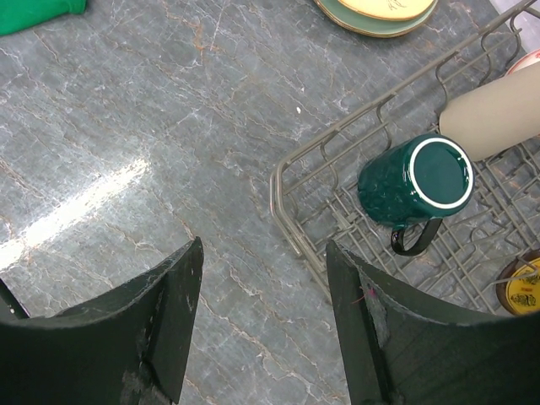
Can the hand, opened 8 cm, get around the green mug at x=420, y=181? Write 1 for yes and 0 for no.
0

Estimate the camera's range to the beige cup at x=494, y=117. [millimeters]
341 mm

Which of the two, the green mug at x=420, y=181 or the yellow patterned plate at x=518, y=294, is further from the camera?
The yellow patterned plate

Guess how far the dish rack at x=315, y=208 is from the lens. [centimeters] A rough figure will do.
38 cm

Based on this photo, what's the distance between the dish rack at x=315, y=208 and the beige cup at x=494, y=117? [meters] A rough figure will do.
0.21 m

